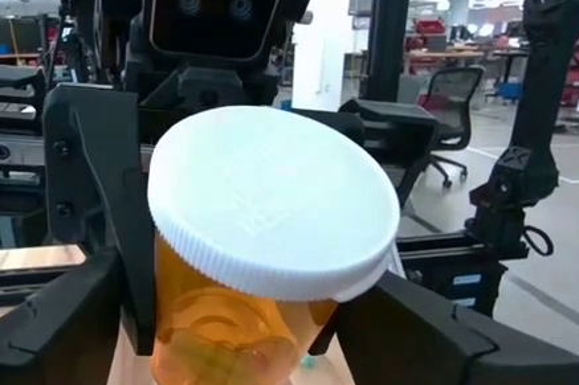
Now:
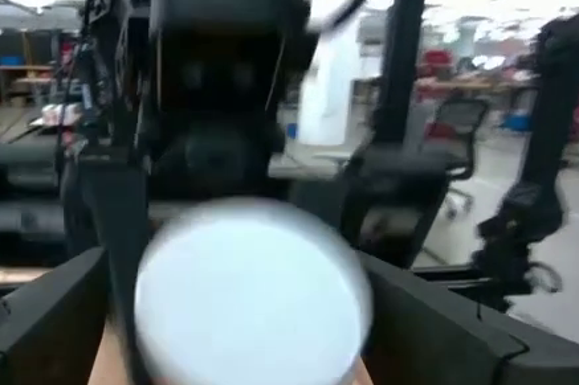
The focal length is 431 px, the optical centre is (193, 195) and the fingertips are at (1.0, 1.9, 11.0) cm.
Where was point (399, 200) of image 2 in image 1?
[387, 157]
